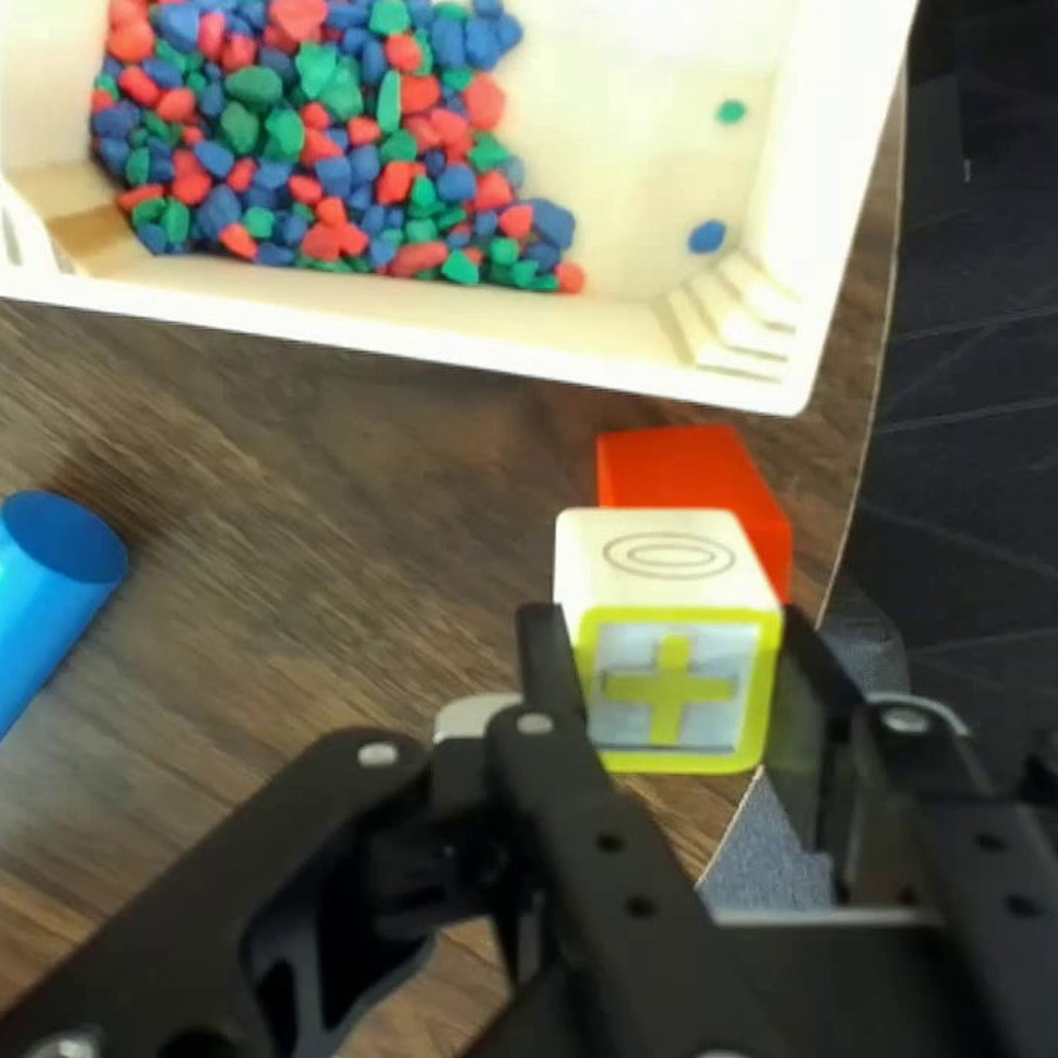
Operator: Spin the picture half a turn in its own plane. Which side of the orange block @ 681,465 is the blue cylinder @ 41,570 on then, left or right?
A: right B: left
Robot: A
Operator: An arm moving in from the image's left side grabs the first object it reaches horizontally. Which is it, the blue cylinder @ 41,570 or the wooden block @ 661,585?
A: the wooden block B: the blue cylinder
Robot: B
